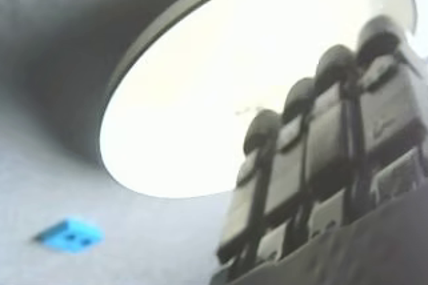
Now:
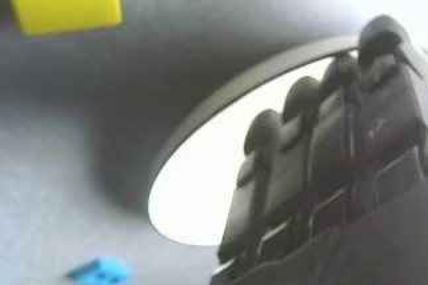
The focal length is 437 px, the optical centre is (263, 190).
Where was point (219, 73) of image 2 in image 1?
[163, 1]
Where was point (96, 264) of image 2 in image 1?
[64, 225]
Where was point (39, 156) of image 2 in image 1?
out of view
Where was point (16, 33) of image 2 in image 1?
out of view
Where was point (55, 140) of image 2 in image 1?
out of view
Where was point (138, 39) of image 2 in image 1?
out of view
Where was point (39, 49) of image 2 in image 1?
out of view
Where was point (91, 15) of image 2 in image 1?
out of view
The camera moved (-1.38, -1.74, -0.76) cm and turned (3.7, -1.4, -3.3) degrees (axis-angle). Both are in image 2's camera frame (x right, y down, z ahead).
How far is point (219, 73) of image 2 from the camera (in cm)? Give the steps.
In image 1: (163, 1)
Lens distortion: small
Corrected for the turn = (163, 1) rotated by (-3.7, 1.4, 3.3) degrees = (186, 30)
Disparity in y = 30 - 73 = -43 px
Pixels from centre = 30 - 190 = -160 px
Depth = (focal length · move down - pixels from centre · move ahead) / disparity = (437 · (-1.74) - (-160) · (-0.76)) / (-43) = (-760.38 - 121.6) / (-43) = -881.98 / (-43) = 20.5 cm
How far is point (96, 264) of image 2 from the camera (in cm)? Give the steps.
In image 1: (64, 225)
Lens distortion: small
Corrected for the turn = (64, 225) rotated by (-3.7, 1.4, 3.3) degrees = (73, 242)
Disparity in x = 73 - 96 = -23 px
Pixels from centre = 73 - 263 = -190 px
Depth = (focal length · move right - pixels from centre · move ahead) / disparity = (437 · (-1.38) - (-190) · (-0.76)) / (-23) = (-603.06 - 144.4) / (-23) = -747.46 / (-23) = 32.5 cm
